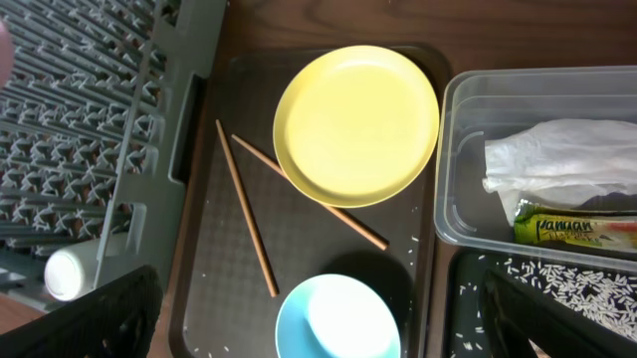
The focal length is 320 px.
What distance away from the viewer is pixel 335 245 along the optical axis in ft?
1.17

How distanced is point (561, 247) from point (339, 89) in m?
0.27

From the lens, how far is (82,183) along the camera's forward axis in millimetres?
485

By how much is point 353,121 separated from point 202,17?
259 millimetres

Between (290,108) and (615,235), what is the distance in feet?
1.09

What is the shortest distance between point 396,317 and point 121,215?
0.32 m

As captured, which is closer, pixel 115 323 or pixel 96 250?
pixel 115 323

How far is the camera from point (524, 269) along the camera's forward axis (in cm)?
29.6

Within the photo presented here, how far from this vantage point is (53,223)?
499 mm

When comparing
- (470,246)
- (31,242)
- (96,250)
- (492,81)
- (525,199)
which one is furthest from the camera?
(31,242)

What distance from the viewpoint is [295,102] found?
0.39m

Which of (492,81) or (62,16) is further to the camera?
(62,16)

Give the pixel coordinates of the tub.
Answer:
(449, 158)

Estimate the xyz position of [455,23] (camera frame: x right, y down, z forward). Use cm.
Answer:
(15.6, -17.2, 35.8)

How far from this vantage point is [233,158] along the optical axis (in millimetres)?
419

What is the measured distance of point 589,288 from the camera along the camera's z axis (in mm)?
278

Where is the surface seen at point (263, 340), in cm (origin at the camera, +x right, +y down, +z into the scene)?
(-6.0, 18.6, 36.6)

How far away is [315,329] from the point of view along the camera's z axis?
34.5cm
